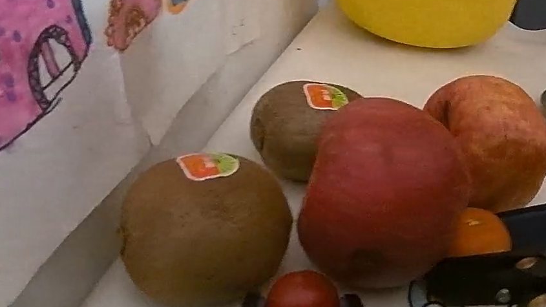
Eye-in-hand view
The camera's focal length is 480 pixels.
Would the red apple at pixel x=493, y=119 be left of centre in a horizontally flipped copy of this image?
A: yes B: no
A

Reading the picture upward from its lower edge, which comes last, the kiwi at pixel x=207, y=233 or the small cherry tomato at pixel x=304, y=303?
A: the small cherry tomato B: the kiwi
B

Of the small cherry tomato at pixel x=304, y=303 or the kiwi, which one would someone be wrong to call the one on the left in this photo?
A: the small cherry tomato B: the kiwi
A

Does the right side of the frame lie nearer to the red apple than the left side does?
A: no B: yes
B

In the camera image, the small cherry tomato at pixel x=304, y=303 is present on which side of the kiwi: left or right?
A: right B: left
A

